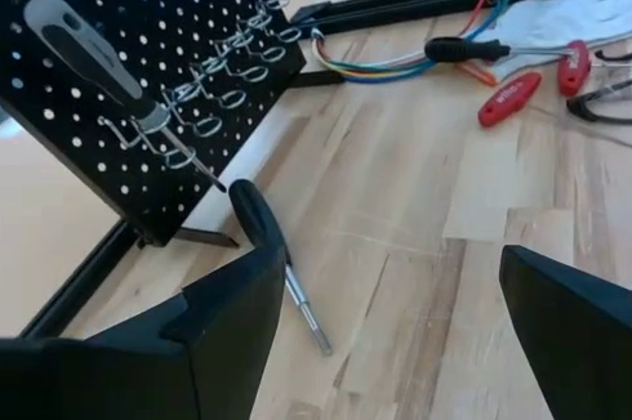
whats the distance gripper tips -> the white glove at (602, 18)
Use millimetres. 438 millimetres.
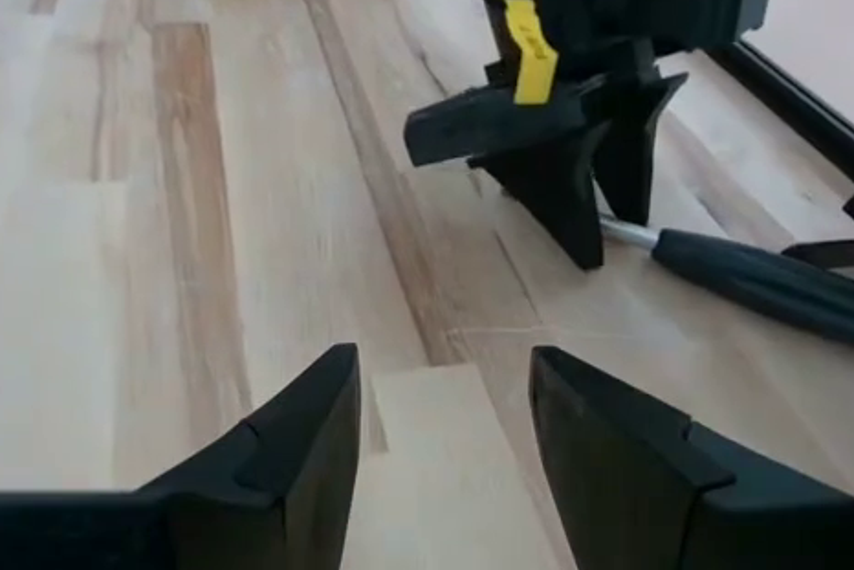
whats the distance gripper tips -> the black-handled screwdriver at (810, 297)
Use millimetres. 238 millimetres.
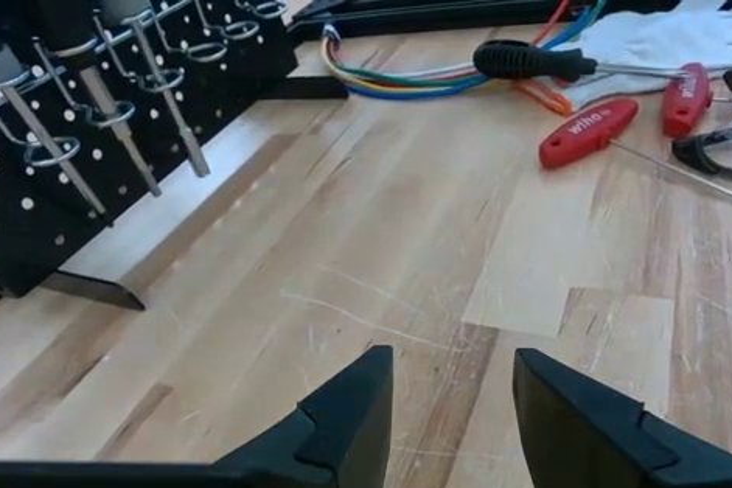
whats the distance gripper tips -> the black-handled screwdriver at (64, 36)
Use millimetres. 263 millimetres.
